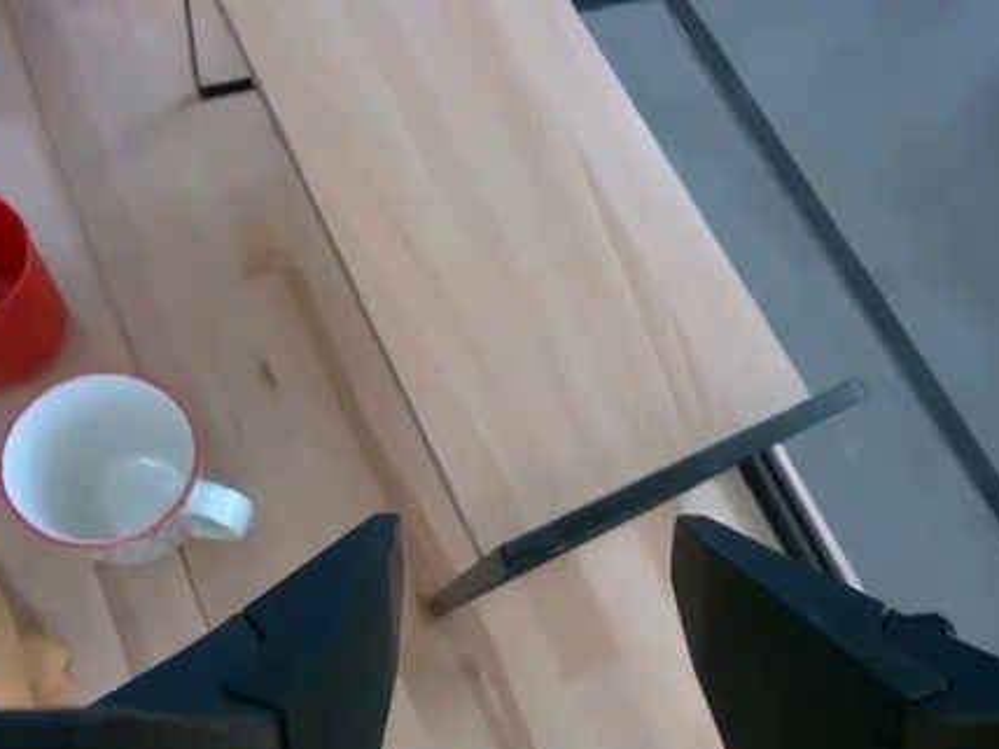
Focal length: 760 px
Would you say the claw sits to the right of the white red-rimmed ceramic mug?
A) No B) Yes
B) Yes
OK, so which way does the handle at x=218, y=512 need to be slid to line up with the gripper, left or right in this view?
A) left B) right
B) right
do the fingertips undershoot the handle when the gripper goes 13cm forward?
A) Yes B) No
A) Yes
